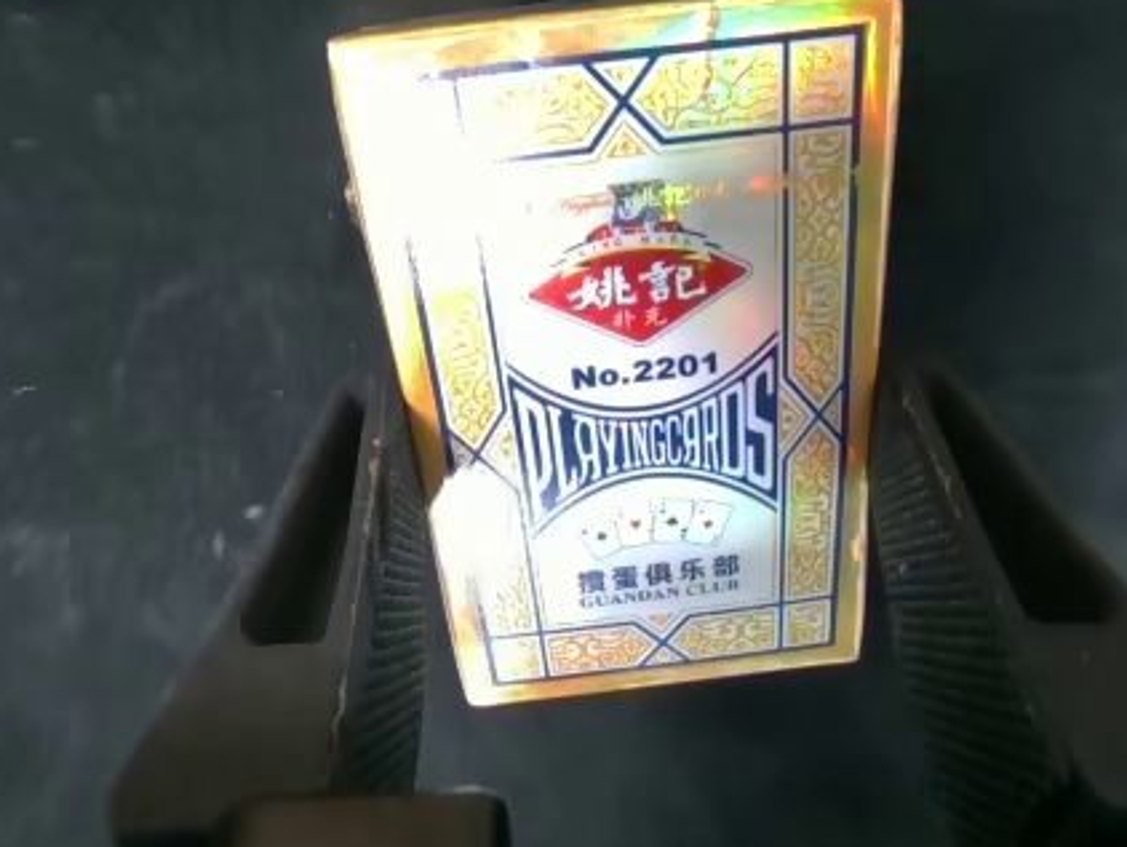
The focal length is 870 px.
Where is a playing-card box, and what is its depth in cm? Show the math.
Pixel: (636, 351)
Edge pixels: (402, 371), (879, 312)
Size in the image = √((879 - 402)² + (371 - 312)²) = 481 px
Actual size ≈ 5.7 cm
Distance from the camera = focal length × actual size / size in the image = 870 × 5.7 / 481 = 10.3 cm
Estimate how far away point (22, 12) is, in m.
0.117
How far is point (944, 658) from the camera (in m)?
0.087
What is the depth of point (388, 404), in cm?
10.1
